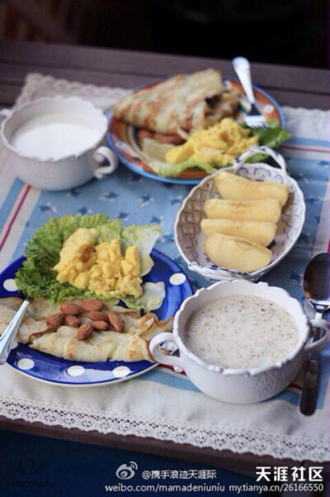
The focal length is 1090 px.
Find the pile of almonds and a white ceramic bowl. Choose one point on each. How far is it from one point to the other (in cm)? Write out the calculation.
Pile of almonds: at (89, 312), depth: about 118.3 cm
White ceramic bowl: at (209, 190), depth: about 130.8 cm
Gap in the image plane: about 19.5 cm
Depth gap = 130.8 - 118.3 = 12.5 cm
Distance = sqrt(gap in the image plane^2 + depth gap^2) = sqrt(19.5^2 + 12.5^2) = 23.2 cm
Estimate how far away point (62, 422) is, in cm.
111.6
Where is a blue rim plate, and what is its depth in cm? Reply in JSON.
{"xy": [132, 146], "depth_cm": 142.2}
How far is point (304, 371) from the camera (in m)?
1.130
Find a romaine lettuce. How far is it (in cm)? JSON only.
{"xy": [52, 247], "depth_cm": 125.4}
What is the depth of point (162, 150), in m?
1.412
